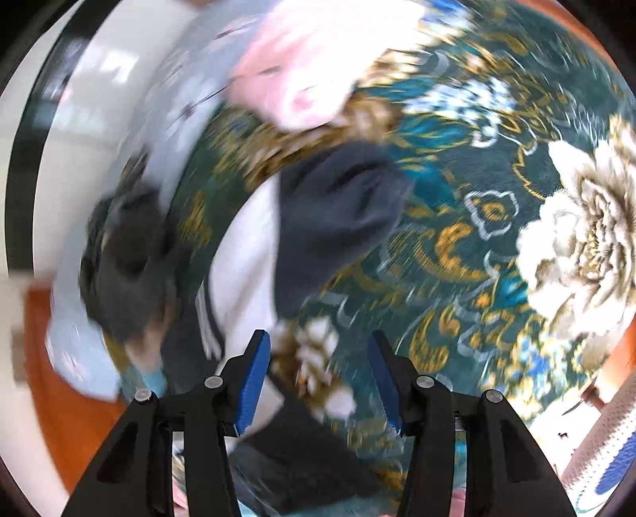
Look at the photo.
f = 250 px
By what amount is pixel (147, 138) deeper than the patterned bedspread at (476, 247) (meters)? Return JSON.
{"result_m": 0.304}
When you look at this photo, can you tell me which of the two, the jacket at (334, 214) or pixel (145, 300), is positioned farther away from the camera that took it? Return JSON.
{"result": "pixel (145, 300)"}
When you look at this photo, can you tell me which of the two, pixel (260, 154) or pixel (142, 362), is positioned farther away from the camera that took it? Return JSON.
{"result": "pixel (142, 362)"}
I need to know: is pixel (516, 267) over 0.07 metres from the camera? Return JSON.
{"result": true}
